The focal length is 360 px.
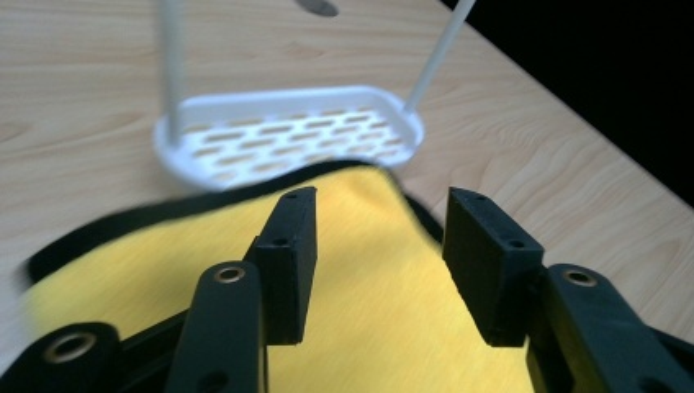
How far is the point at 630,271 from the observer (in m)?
0.26

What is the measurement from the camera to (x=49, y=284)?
0.11m

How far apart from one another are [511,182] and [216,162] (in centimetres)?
22.5

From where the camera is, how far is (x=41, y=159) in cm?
16.7

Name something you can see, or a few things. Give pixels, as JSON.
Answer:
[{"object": "tall wire handle", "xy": [437, 54]}]

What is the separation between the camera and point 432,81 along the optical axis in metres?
0.36

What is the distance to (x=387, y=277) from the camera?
0.573 ft

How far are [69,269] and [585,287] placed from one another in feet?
0.47

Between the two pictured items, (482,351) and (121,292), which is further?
(482,351)

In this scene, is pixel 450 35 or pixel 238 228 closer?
pixel 238 228

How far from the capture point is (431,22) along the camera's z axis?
47.2 centimetres

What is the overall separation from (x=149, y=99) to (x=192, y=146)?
2.36 inches

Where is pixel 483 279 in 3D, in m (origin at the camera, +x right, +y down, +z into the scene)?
(0.030, 0.018, 0.079)

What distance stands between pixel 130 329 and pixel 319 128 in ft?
0.52

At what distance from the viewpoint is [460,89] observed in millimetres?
367

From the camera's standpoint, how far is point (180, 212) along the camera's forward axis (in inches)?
5.50

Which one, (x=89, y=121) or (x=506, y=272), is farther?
(x=89, y=121)

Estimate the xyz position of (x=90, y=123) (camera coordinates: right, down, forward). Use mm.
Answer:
(-137, -39, 189)
